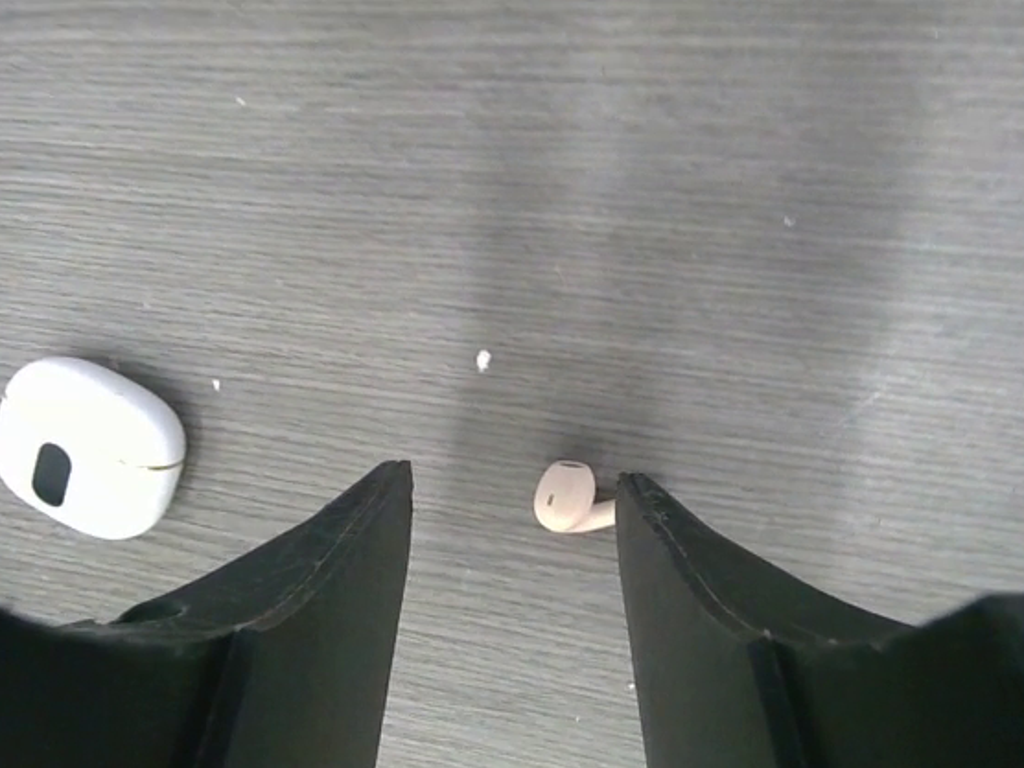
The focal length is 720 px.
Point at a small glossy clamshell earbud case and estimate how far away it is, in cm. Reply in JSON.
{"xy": [89, 448], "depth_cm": 19.2}
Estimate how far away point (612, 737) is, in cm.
19.7
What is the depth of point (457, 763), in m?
0.209
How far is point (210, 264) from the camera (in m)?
0.201
